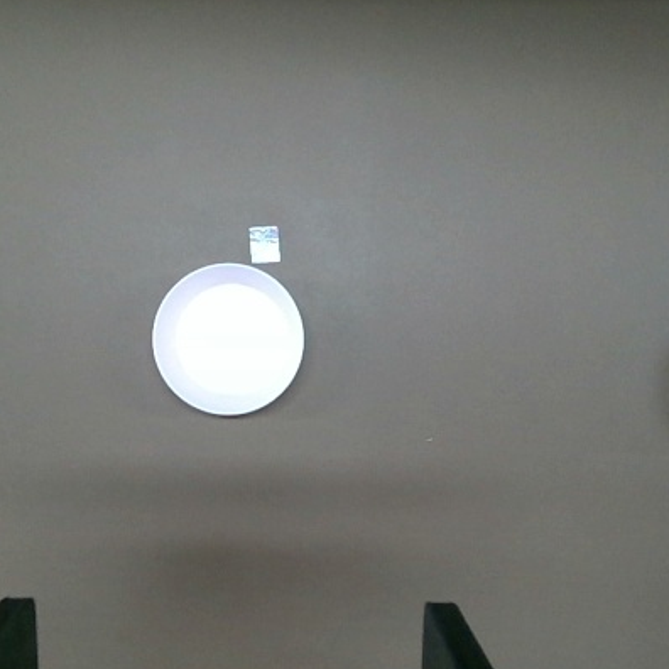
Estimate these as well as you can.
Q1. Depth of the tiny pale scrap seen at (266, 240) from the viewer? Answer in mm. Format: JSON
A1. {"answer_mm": 555}

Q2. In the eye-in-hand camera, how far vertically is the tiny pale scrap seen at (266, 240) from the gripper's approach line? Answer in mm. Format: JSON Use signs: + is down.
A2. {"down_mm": -134}

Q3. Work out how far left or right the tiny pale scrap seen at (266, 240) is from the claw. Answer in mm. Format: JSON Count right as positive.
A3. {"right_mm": 3}

